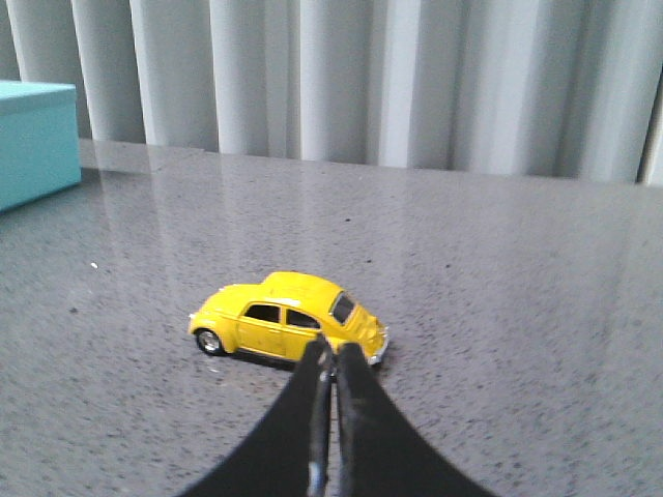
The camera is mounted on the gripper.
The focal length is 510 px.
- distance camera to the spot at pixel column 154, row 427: 23.2 cm
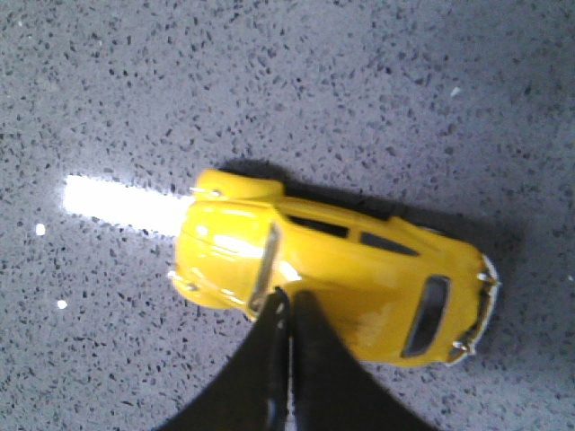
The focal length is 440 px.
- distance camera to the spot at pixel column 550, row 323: 15.5 cm
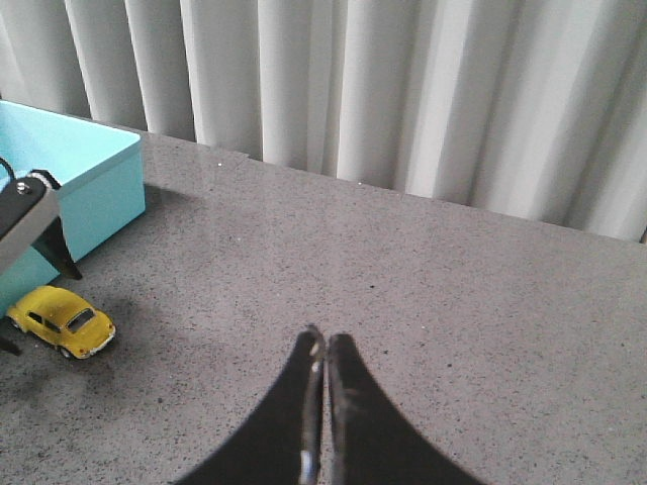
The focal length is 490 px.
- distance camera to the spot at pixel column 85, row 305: 46.2 cm
